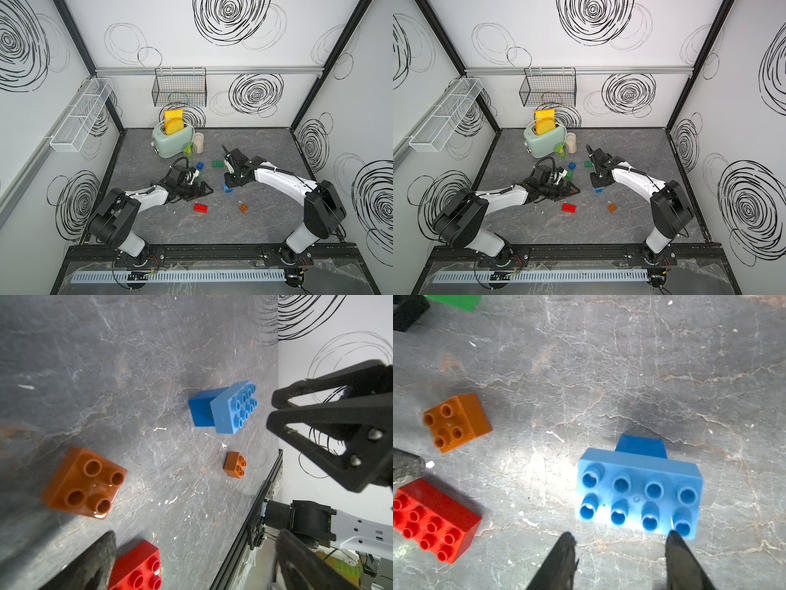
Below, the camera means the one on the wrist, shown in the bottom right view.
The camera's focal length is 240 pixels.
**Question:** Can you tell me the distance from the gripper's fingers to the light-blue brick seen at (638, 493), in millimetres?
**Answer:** ~27 mm

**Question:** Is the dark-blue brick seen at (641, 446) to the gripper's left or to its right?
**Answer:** right

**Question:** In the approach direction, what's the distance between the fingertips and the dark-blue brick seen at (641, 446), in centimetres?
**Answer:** ~6.9 cm

